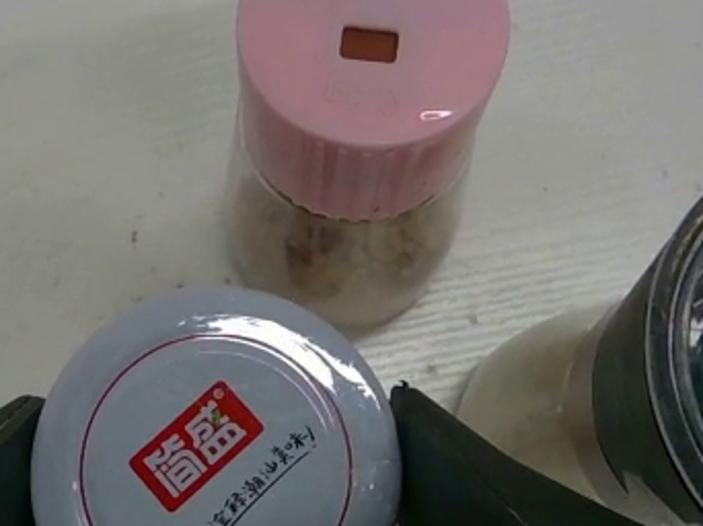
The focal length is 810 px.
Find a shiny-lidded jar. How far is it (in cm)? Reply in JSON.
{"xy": [216, 469], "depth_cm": 12.1}
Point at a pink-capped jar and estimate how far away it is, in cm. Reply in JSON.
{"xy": [373, 13], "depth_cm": 13.7}
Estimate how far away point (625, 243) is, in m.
0.235
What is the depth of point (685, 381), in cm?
9.7
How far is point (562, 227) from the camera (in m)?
0.237
